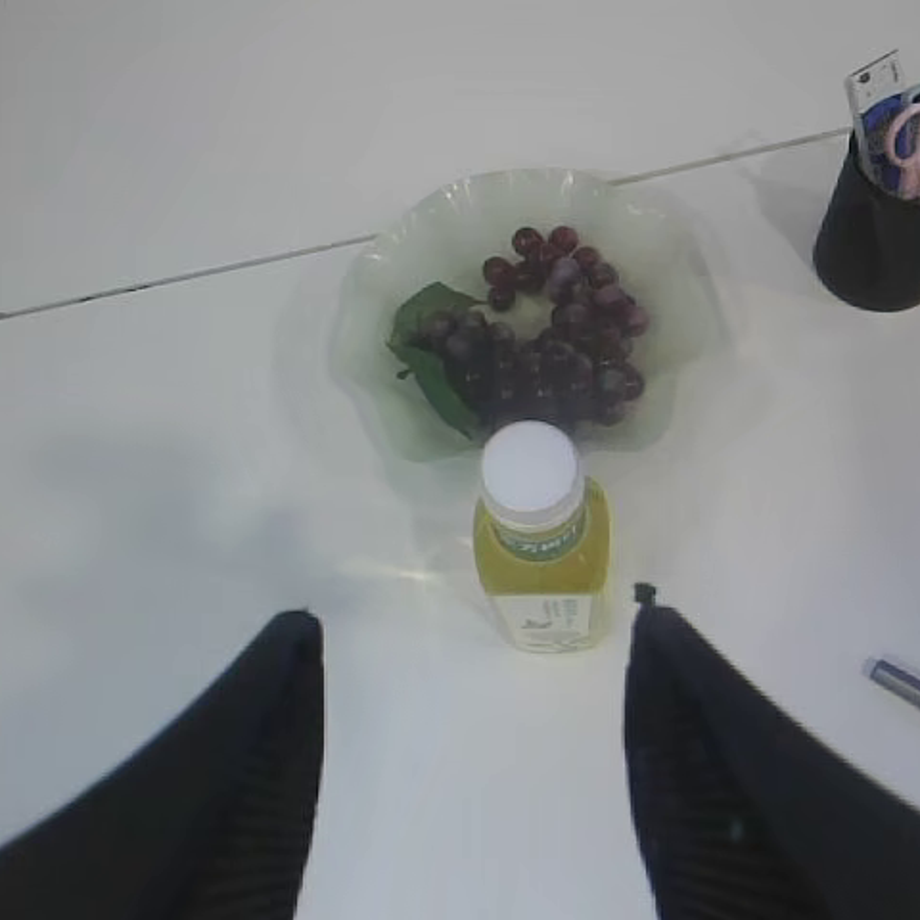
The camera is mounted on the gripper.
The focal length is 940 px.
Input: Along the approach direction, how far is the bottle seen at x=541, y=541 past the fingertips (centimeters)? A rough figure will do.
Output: 24 cm
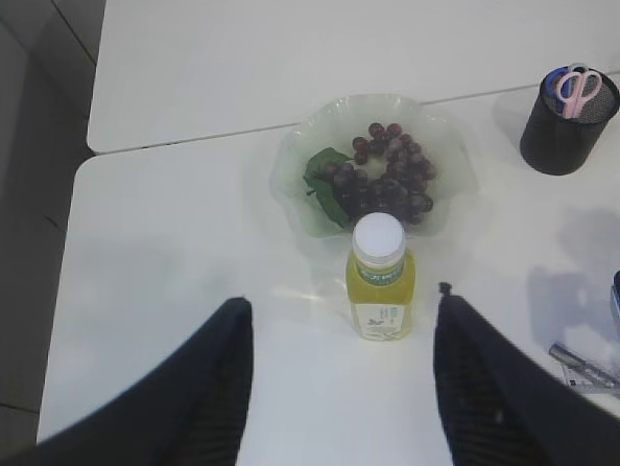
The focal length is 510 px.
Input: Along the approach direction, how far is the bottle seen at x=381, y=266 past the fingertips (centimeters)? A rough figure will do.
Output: 25 cm
